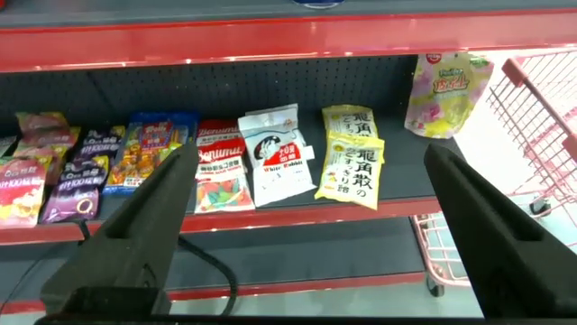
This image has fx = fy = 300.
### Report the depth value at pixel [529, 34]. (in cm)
32.5

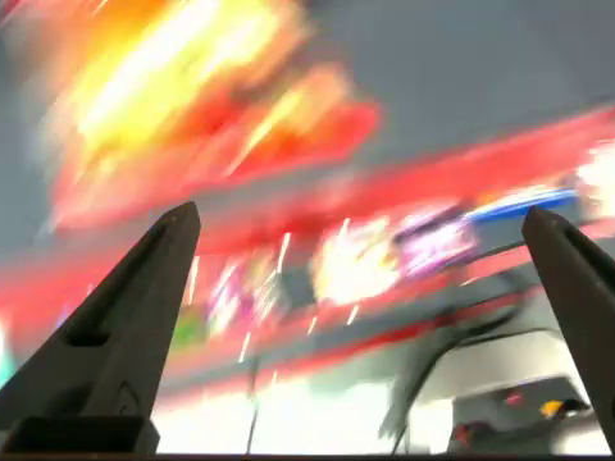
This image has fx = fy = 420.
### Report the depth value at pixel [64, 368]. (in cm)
7.7

